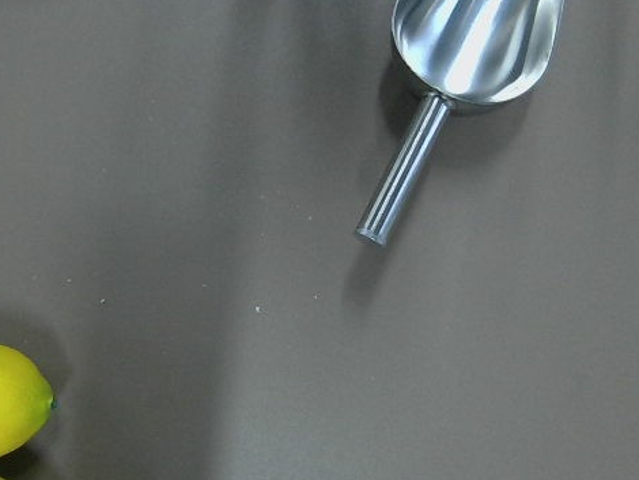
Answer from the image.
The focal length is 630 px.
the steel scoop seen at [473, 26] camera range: 39.4 cm
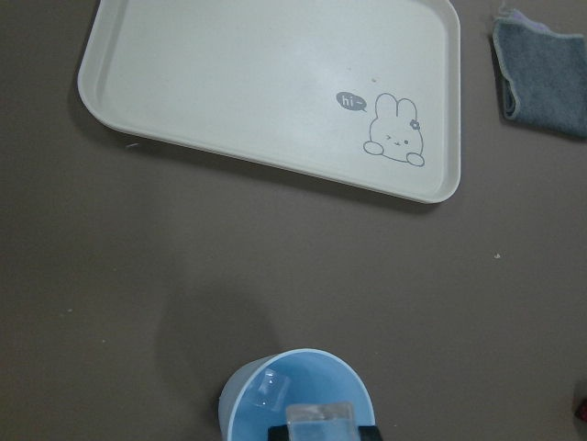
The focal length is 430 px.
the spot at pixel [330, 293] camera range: 31.7 cm
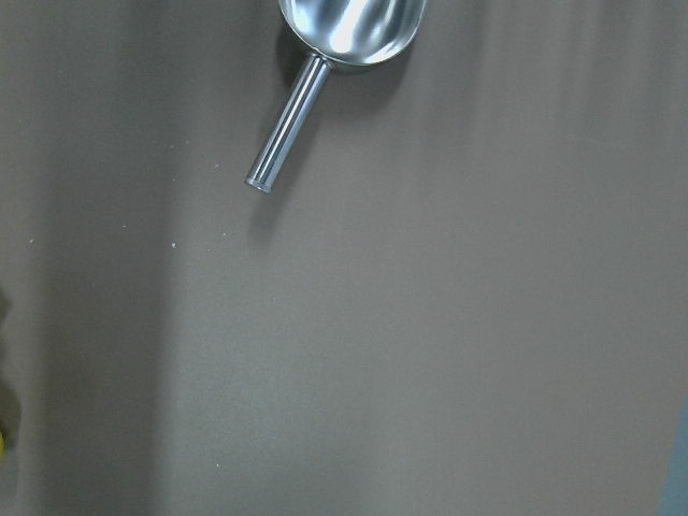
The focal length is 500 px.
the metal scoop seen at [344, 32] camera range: 34.0 cm
